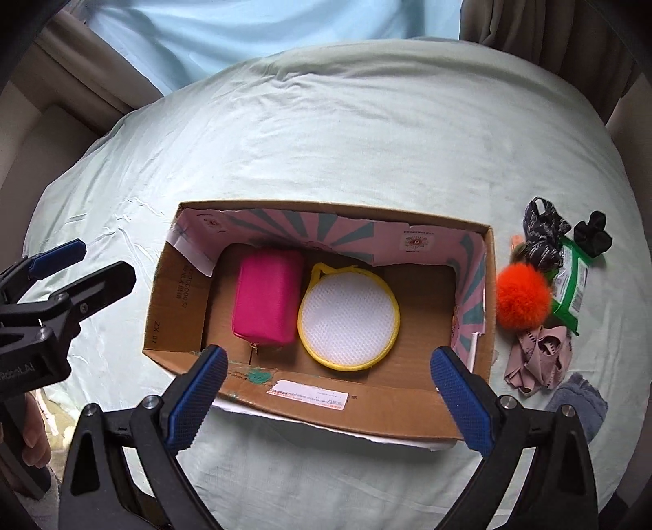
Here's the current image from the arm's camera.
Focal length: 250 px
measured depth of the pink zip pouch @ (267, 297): 0.25 m.
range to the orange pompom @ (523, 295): 0.19 m.
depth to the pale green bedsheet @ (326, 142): 0.34 m.
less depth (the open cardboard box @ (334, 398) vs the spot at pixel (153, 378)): The open cardboard box @ (334, 398).
